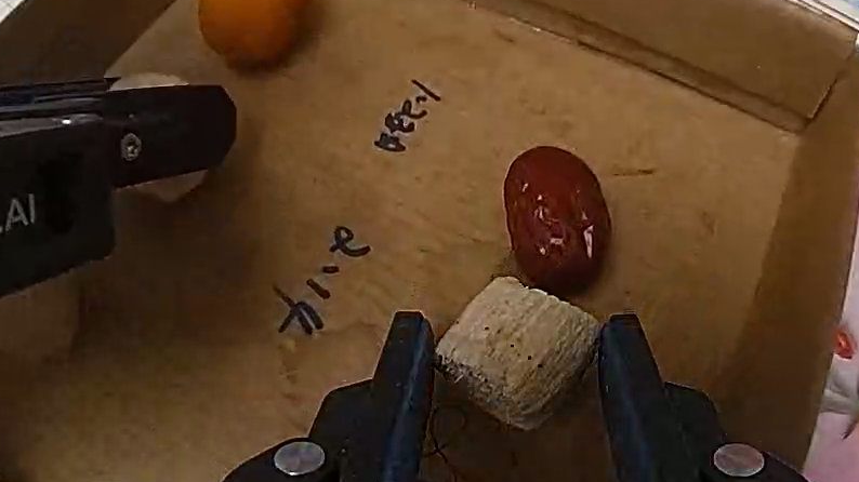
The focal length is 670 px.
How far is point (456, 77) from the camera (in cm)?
17.4
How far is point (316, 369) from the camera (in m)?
0.130
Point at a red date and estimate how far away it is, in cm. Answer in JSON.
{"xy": [552, 217], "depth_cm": 13.4}
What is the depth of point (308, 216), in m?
0.150
